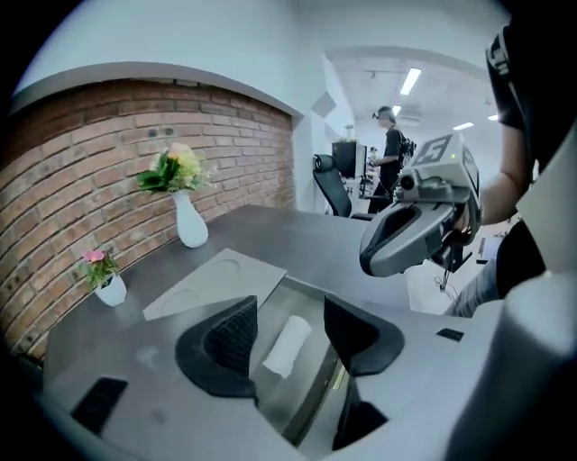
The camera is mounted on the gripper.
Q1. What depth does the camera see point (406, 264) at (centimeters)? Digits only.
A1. 9.6

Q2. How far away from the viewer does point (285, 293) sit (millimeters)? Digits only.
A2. 258

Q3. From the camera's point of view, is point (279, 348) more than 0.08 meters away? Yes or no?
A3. yes

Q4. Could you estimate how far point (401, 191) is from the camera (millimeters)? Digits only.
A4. 137

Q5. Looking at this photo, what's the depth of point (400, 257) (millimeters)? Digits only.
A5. 95

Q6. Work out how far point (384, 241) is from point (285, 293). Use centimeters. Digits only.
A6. 21.1

